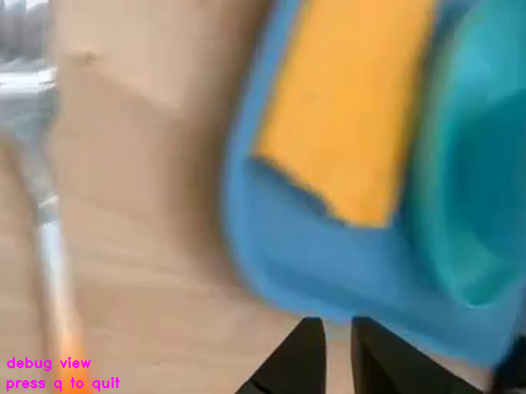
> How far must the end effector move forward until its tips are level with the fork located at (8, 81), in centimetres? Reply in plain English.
Looks like 9.6 cm.
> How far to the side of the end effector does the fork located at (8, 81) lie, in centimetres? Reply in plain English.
Just about 11.4 cm left.
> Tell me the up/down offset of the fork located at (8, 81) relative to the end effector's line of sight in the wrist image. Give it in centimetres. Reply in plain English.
Go 5.1 cm up.
